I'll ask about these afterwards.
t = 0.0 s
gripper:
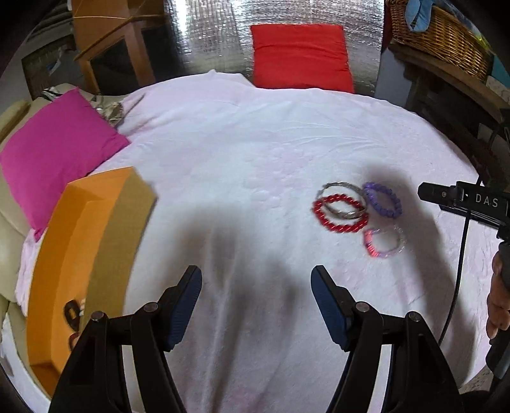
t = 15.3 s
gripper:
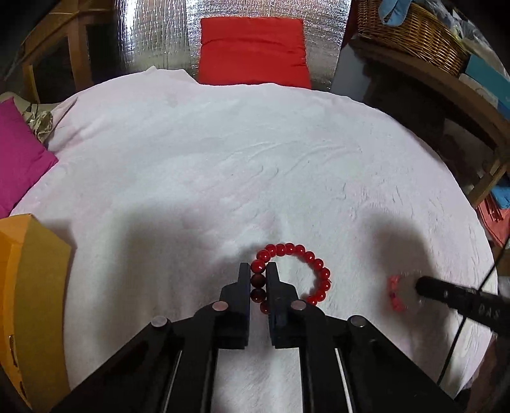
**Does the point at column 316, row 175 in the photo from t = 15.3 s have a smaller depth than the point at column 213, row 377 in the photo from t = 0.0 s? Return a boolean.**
False

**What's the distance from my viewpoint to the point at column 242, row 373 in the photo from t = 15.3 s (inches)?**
3.9in

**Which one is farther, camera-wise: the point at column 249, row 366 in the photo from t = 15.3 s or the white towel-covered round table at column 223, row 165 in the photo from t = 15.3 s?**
The white towel-covered round table at column 223, row 165 in the photo from t = 15.3 s

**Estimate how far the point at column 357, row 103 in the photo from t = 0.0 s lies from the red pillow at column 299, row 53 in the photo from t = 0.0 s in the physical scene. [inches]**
13.6in

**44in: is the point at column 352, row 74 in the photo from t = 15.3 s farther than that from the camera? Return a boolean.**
False

